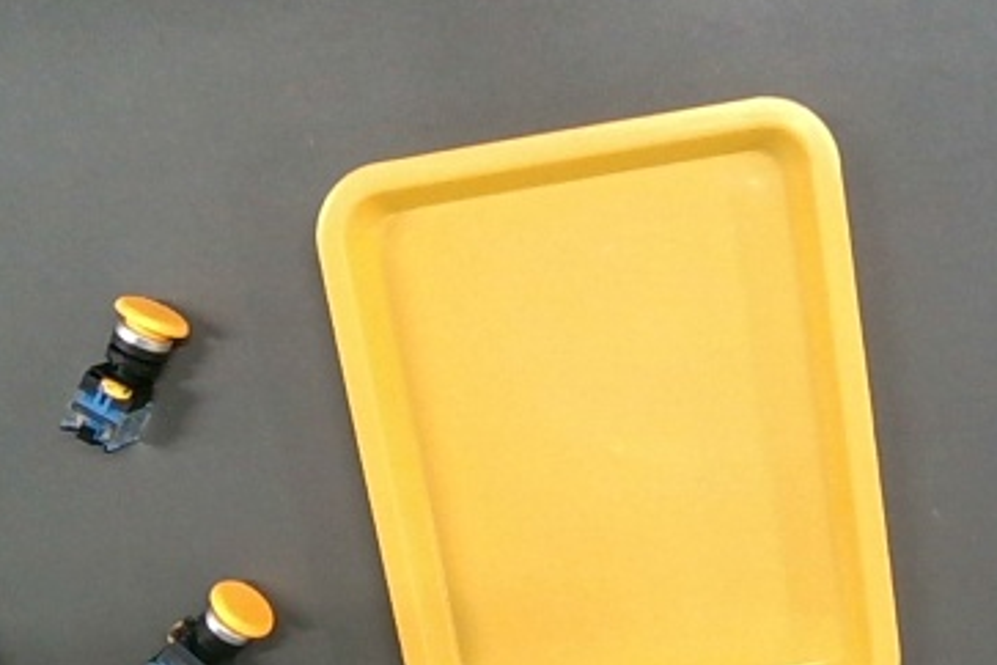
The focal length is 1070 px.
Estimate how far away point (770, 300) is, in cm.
56.2
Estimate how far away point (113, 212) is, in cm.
56.9
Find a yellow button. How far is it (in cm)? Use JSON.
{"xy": [245, 611], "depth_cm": 59.0}
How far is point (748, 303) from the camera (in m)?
0.563
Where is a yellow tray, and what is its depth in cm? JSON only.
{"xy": [600, 322], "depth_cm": 56.7}
